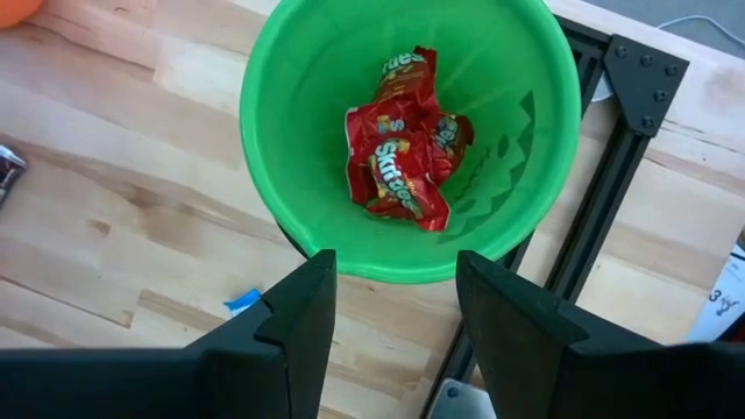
> Lateral offset, tool tip to the round green plastic bucket at (327, 41)?
left 4 centimetres
> Determine the axial distance between the fingertips and the round green plastic bucket at (327, 41).
15 centimetres
> My hand camera: how far up or down to the round green plastic bucket at (327, 41) from my aim?
up 7 centimetres
